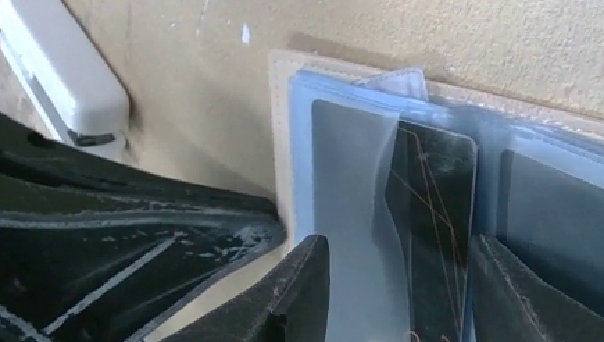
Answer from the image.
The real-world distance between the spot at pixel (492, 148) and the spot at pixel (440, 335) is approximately 5.4 centimetres.
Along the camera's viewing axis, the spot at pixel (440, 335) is 15.5 centimetres out.
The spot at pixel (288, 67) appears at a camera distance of 20.3 centimetres.
